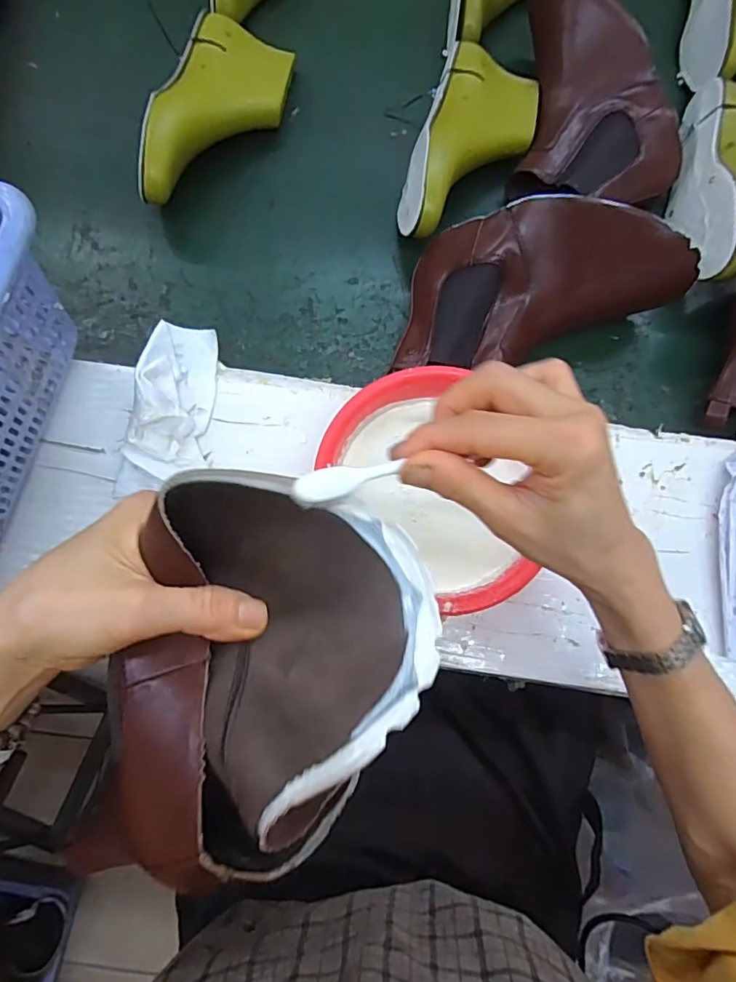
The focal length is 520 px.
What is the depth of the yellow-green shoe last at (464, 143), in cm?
55.6
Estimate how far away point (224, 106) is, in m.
0.525
